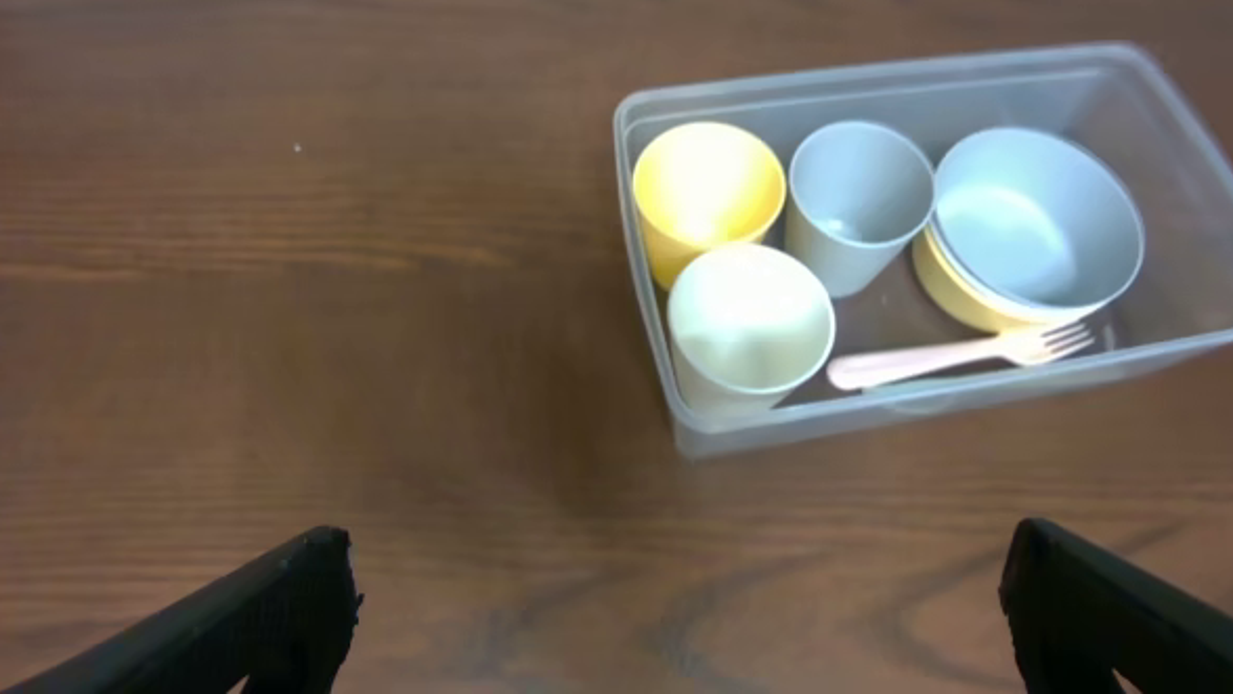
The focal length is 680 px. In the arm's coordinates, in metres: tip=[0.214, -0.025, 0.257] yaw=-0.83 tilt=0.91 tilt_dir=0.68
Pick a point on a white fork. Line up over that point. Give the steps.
White fork: pixel (1030, 347)
Spot straight below the gripper: (623, 623)
Gap right in the image ≈ 0.233 m
Gap up in the image ≈ 0.148 m
Image right, in the arm's axes = (cos(yaw), sin(yaw)) = (cos(-0.83), sin(-0.83)) = (0.675, -0.738)
Image up, in the arm's axes = (-sin(yaw), cos(yaw)) = (0.738, 0.675)
Move = gap right × image right + gap up × image up = 0.233 × (0.675, -0.738) + 0.148 × (0.738, 0.675) = (0.266, -0.072) m
Goal = tip + move = (0.214, -0.025) + (0.266, -0.072) = (0.480, -0.097) m
Length of the move = √(0.266² + (-0.072)²) = 0.276 m
Lined up already (within 0.02 m)? 0.276 ≥ 0.02, so no
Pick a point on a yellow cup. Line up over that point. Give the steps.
Yellow cup: pixel (709, 179)
Spot straight below the gripper: (623, 623)
Gap right in the image ≈ 0.039 m
Gap up in the image ≈ 0.225 m
Image right, in the arm's axes = (cos(yaw), sin(yaw)) = (cos(-0.83), sin(-0.83)) = (0.675, -0.738)
Image up, in the arm's axes = (-sin(yaw), cos(yaw)) = (0.738, 0.675)
Move = gap right × image right + gap up × image up = 0.039 × (0.675, -0.738) + 0.225 × (0.738, 0.675) = (0.192, 0.123) m
Goal = tip + move = (0.214, -0.025) + (0.192, 0.123) = (0.406, 0.098) m
Length of the move = √(0.192² + 0.123²) = 0.228 m
Lined up already (within 0.02 m)? 0.228 ≥ 0.02, so no
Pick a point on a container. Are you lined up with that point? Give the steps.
Container: pixel (1217, 294)
Spot straight below the gripper: (623, 623)
Gap right in the image ≈ 0.309 m
Gap up in the image ≈ 0.159 m
Image right, in the arm's axes = (cos(yaw), sin(yaw)) = (cos(-0.83), sin(-0.83)) = (0.675, -0.738)
Image up, in the arm's axes = (-sin(yaw), cos(yaw)) = (0.738, 0.675)
Move = gap right × image right + gap up × image up = 0.309 × (0.675, -0.738) + 0.159 × (0.738, 0.675) = (0.326, -0.121) m
Goal = tip + move = (0.214, -0.025) + (0.326, -0.121) = (0.540, -0.146) m
Length of the move = √(0.326² + (-0.121)²) = 0.348 m
Lined up (within 0.02 m)? 0.348 ≥ 0.02, so no
